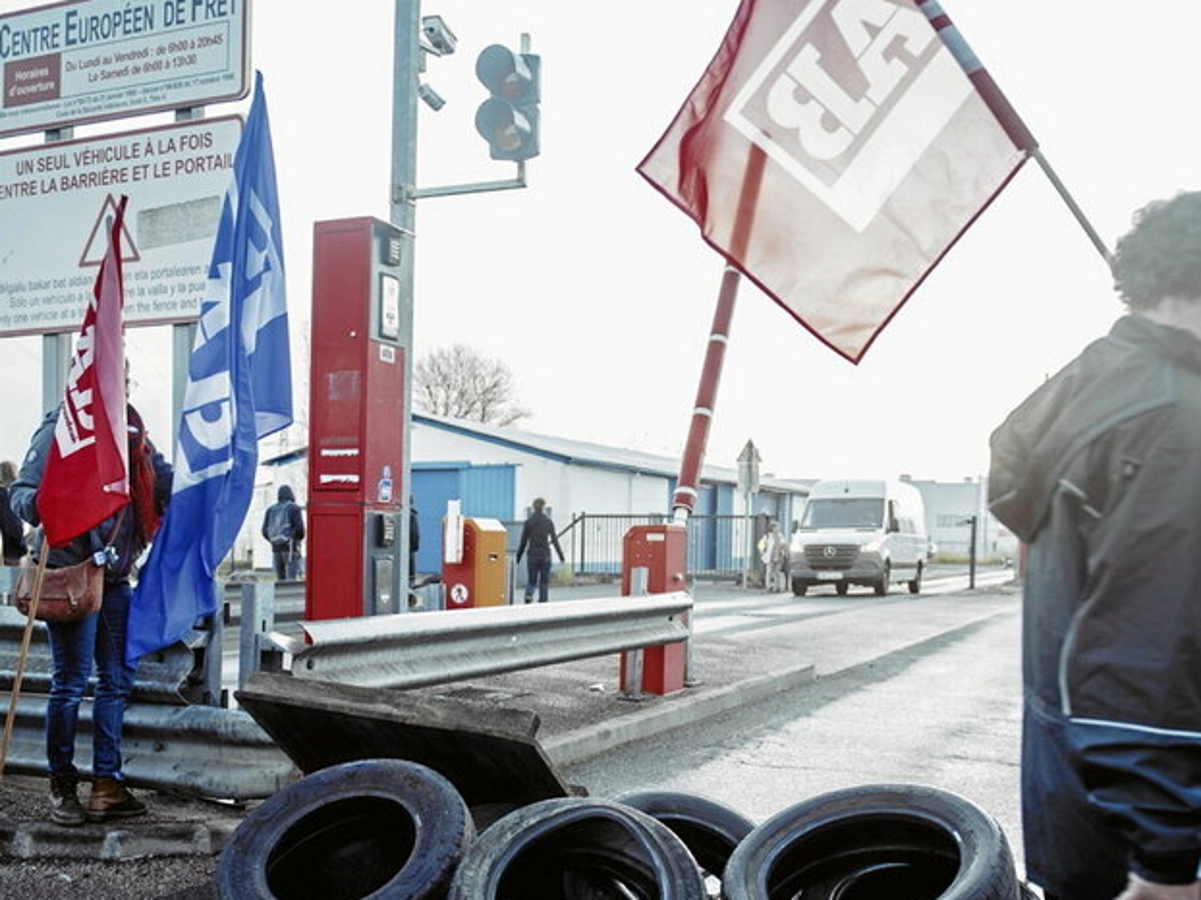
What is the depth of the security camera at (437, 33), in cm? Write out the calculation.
Edges: (439, 15), (439, 57)
Actual span ≈ 34.2 cm
Apparent span = 57 − 15 = 42 px
Focal length ≈ 1230 px
Distance = focal length × actual span ÷ apparent span = 1230 × 34.2 ÷ 42 = 1001.6 cm
